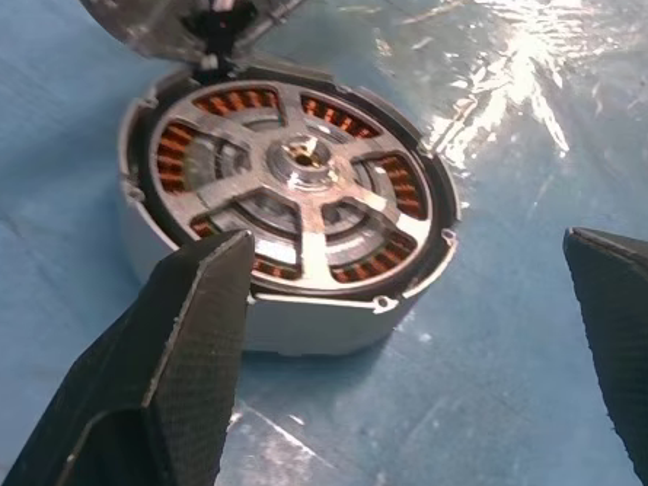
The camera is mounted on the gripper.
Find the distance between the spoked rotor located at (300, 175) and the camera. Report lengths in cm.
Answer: 14.9
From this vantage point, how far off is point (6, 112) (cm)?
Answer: 17.6
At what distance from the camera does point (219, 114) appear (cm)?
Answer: 15.6
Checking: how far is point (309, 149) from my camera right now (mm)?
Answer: 157
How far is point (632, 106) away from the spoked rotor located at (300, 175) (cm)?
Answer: 25.3
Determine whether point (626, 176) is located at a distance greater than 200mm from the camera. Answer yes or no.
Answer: yes
